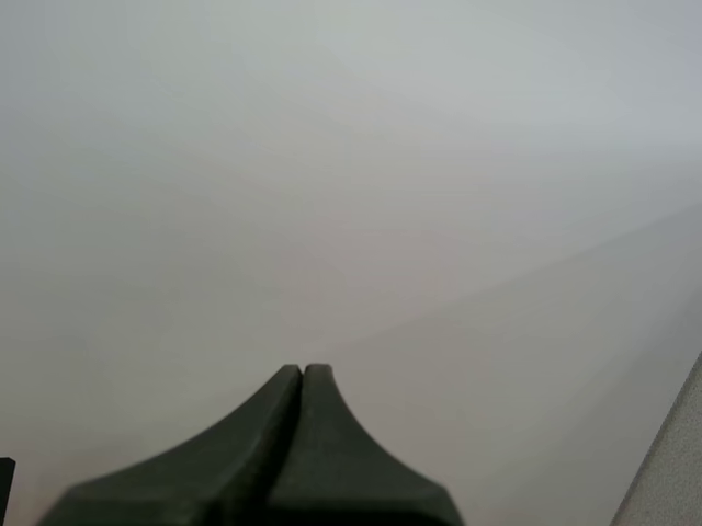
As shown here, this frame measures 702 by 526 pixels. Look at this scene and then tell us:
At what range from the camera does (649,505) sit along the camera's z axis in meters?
0.477

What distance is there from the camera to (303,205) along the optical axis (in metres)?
0.378

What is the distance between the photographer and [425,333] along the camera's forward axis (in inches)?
16.57

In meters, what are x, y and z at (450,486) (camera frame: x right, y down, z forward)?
(0.110, 0.249, 0.480)

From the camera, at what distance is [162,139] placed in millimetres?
356

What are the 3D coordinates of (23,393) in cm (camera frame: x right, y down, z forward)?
(-33.7, 13.0, 43.0)

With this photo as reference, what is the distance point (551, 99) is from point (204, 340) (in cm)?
38.5

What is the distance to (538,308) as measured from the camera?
41.7 centimetres

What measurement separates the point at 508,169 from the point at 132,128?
325 millimetres

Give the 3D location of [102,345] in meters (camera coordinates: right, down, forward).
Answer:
(-0.247, 0.077, 0.415)

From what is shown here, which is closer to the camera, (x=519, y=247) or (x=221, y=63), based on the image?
(x=221, y=63)

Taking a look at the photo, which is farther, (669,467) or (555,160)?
(669,467)

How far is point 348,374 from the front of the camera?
16.97 inches

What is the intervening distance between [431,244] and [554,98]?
162mm

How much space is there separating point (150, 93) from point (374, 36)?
18.8 centimetres

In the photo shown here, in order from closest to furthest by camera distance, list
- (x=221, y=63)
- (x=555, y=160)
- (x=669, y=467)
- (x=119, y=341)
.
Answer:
(x=221, y=63) < (x=555, y=160) < (x=119, y=341) < (x=669, y=467)

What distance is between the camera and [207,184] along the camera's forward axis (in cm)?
36.9

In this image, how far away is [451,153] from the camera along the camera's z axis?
1.211 feet

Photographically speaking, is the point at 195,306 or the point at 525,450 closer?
the point at 195,306

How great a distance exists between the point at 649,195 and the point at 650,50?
12.3cm

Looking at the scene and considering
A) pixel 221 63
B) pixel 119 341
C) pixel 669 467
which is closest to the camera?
pixel 221 63

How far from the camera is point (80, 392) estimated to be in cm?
43.1

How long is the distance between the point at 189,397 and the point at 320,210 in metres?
0.238
